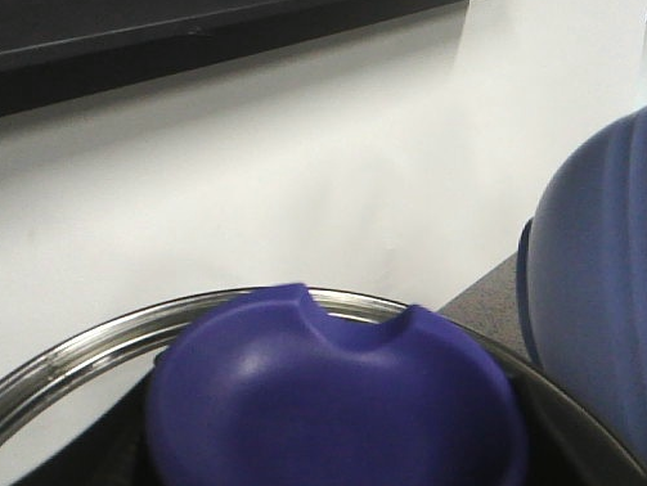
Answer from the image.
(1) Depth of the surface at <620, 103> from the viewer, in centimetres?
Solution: 77.8 centimetres
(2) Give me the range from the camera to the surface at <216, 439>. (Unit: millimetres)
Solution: 90 millimetres
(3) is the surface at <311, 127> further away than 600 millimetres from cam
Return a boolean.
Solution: false
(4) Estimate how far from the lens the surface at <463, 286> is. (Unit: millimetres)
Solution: 637 millimetres
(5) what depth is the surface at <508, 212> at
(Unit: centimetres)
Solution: 65.6 centimetres
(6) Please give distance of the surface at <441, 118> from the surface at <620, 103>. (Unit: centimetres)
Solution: 38.2 centimetres
